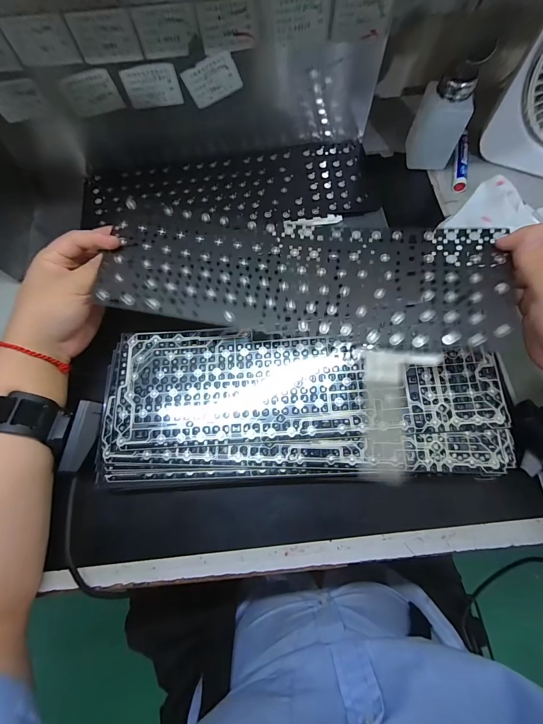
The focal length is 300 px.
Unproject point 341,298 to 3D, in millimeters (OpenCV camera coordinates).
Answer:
(64, -58, 278)

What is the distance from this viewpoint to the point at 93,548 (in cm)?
31.2

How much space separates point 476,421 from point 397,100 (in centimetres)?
51.8

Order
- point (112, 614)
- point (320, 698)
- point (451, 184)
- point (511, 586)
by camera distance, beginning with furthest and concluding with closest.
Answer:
point (511, 586), point (112, 614), point (451, 184), point (320, 698)

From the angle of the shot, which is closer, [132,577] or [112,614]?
[132,577]

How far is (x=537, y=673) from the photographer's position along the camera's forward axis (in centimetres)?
95.9

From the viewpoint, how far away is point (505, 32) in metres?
0.459

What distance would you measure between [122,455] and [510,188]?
51.7cm

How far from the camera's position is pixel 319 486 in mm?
284

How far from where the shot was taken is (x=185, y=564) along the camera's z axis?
28.2 cm

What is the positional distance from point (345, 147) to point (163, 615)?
74.8 centimetres

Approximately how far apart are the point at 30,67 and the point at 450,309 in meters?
0.494

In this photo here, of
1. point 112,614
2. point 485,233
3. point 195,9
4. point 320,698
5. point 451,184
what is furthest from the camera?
point 112,614

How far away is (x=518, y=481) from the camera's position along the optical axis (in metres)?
0.294

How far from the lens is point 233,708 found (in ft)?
0.774

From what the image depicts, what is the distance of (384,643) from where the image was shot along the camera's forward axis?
0.258 metres

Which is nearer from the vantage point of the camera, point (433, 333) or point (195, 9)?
point (433, 333)

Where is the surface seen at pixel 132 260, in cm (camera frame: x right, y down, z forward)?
(-13.3, -9.7, 29.6)

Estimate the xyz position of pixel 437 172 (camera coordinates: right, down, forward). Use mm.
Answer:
(235, -267, 428)

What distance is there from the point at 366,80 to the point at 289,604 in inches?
25.76

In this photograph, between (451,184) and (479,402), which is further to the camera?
(451,184)

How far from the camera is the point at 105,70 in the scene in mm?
341

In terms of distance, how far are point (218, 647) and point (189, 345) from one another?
0.442m
